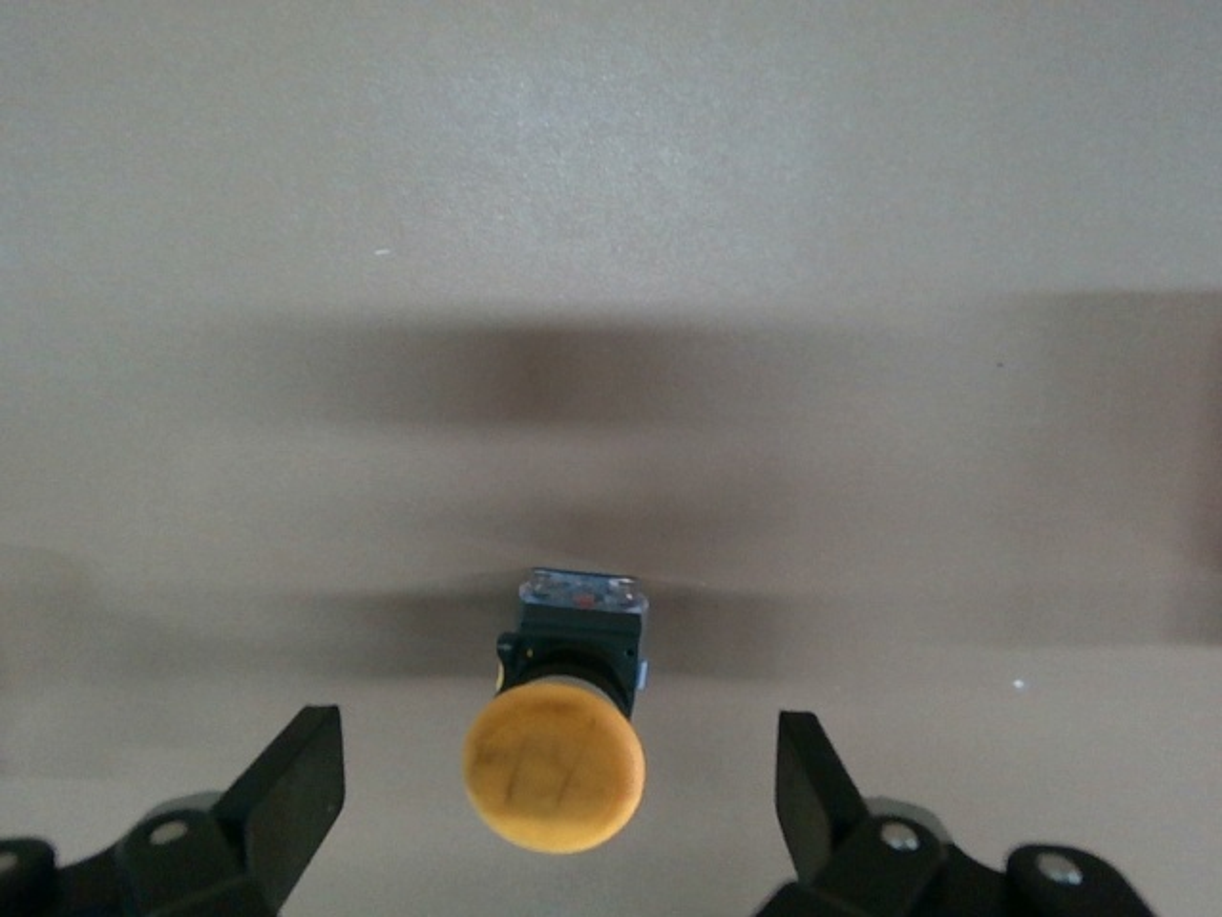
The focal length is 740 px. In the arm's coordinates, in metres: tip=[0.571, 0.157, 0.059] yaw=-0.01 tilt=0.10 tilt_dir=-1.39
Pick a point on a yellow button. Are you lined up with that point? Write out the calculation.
Yellow button: pixel (554, 759)
Going straight down, the gripper lands at: (567, 730)
Offset right in the picture ≈ -0.002 m
Offset up in the picture ≈ 0.001 m
Picture right, in the arm's axes = (cos(yaw), sin(yaw)) = (cos(-0.01), sin(-0.01)) = (1.000, -0.010)
Picture up, in the arm's axes = (-sin(yaw), cos(yaw)) = (0.010, 1.000)
Move = offset right × picture right + offset up × picture up = -0.002 × (1.000, -0.010) + 0.001 × (0.010, 1.000) = (-0.002, 0.001) m
Goal = tip + move = (0.571, 0.157) + (-0.002, 0.001) = (0.569, 0.158) m
Distance to move = √((-0.002)² + 0.001²) = 0.002 m
Lined up (within 0.02 m)? 0.002 < 0.02, so yes
